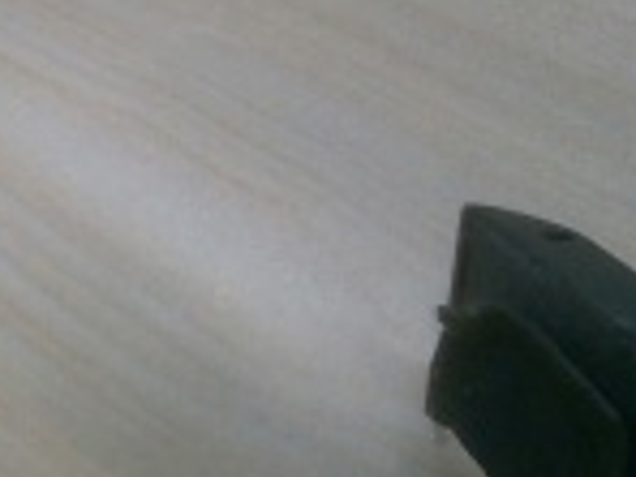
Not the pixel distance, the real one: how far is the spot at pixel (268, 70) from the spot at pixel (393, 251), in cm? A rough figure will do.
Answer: Approximately 4 centimetres.
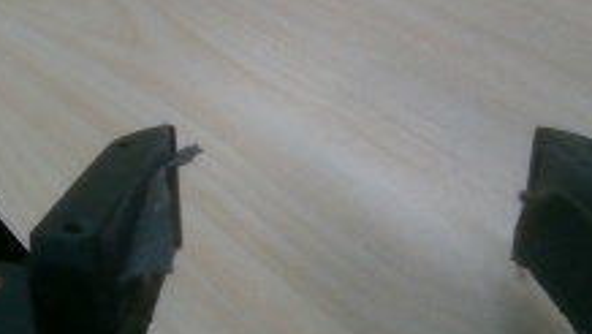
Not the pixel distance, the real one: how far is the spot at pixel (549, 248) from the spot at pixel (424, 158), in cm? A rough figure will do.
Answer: Approximately 5 centimetres.
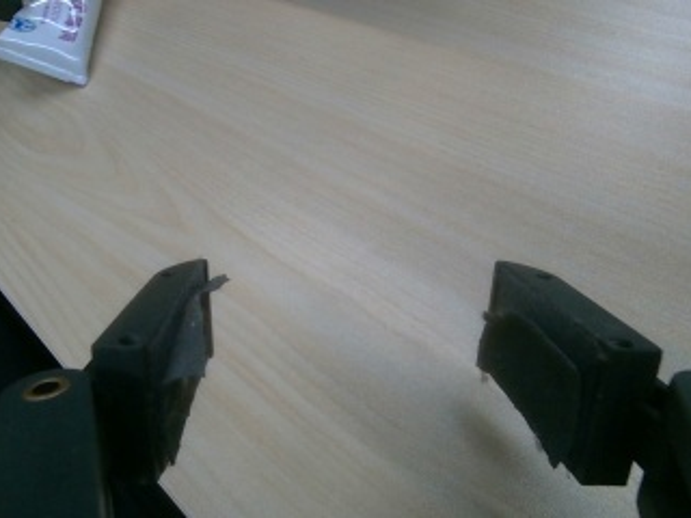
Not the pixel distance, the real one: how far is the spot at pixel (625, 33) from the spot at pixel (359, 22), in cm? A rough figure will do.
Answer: Approximately 10 centimetres.
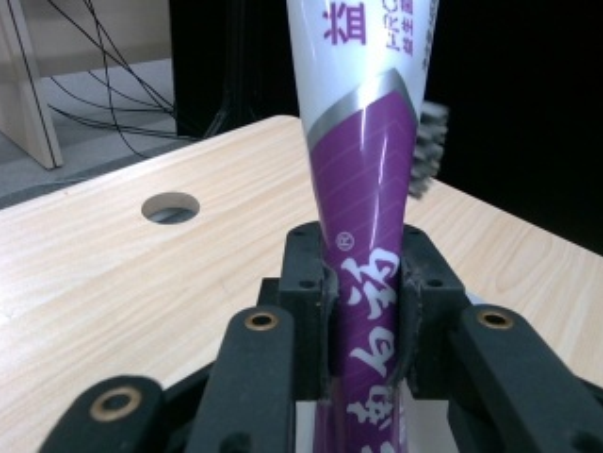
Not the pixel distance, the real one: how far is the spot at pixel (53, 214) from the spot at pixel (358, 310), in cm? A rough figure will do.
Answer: Approximately 34 centimetres.
